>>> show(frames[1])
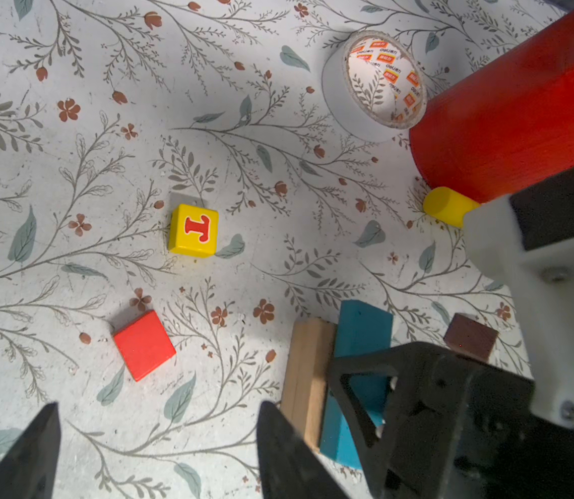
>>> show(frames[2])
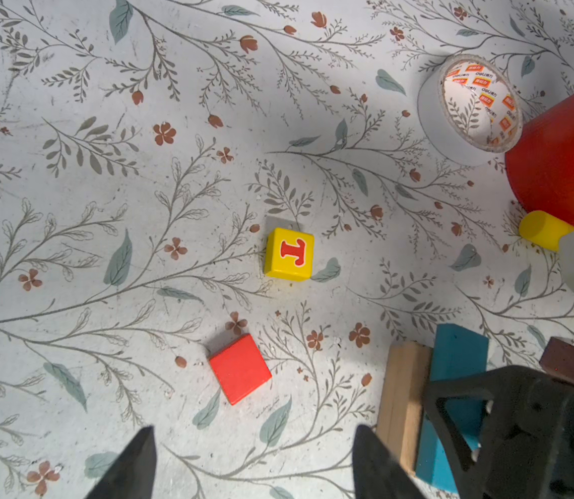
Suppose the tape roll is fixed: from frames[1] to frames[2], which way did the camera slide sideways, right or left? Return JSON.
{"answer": "left"}
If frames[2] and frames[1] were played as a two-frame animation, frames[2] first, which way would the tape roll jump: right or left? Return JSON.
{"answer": "left"}
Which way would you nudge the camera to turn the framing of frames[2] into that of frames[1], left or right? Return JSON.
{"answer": "right"}
